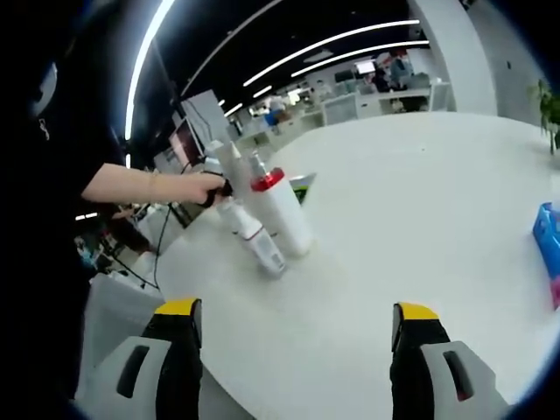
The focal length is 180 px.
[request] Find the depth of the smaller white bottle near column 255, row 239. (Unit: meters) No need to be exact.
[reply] I'd estimate 0.22 m.
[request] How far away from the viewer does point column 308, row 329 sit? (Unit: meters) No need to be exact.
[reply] I'd estimate 0.17 m.
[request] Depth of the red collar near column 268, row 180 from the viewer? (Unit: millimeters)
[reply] Somewhere near 209 mm.
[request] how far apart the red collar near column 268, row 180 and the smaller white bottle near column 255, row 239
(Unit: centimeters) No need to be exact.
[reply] Approximately 7 cm.
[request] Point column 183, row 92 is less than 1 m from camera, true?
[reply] No
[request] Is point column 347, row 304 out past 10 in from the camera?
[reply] No
